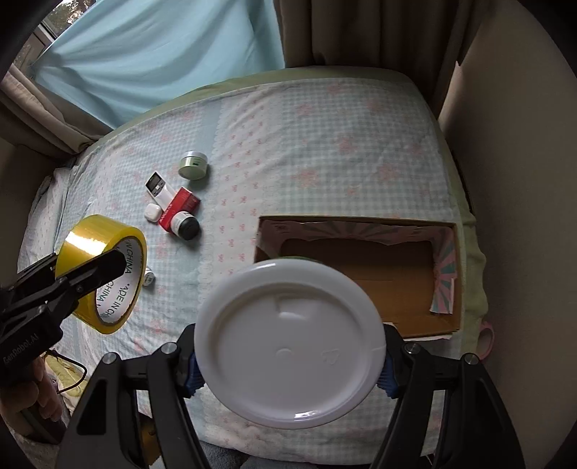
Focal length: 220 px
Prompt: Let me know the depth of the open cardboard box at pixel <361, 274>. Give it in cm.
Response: Around 38.1 cm.

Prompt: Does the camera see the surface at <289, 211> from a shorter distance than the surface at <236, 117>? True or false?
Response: True.

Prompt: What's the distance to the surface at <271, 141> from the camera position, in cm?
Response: Around 47.7 cm.

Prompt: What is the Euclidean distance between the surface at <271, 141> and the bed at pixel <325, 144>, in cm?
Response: Around 12.6 cm.

